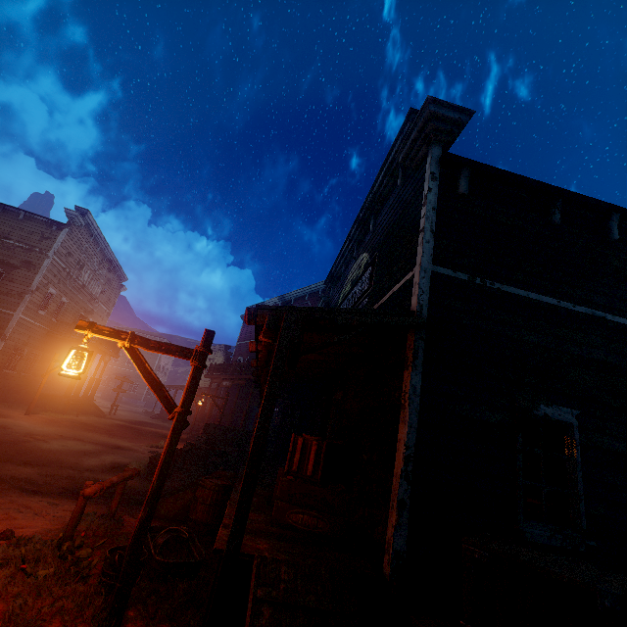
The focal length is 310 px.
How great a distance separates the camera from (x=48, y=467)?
8430 millimetres

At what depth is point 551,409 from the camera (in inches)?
174

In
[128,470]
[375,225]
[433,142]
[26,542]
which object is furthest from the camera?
[375,225]

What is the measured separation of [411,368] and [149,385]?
11.6 ft

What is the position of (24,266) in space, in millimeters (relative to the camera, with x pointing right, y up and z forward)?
(-17213, 2767, 18641)

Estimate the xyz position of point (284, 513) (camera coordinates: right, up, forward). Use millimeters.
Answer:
(-413, -2863, 4480)

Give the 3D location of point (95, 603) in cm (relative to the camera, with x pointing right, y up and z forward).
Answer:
(-240, -320, 345)

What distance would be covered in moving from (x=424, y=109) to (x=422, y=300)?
3.66 metres

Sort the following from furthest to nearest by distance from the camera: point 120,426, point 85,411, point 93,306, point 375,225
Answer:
point 93,306 → point 85,411 → point 120,426 → point 375,225

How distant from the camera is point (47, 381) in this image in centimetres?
2384

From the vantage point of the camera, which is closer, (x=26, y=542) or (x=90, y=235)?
(x=26, y=542)

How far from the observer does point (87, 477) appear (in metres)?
8.32

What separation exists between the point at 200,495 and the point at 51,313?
22075 mm

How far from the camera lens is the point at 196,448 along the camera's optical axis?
13.1m

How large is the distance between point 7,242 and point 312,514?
24191mm

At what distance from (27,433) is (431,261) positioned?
15.7 meters

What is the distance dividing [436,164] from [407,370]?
373cm

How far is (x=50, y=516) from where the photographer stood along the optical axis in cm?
557

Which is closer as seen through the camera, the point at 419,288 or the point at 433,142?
the point at 419,288

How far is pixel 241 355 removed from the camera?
30812mm

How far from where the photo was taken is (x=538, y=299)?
5004 mm

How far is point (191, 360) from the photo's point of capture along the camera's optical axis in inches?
169

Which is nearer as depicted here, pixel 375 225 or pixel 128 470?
pixel 128 470
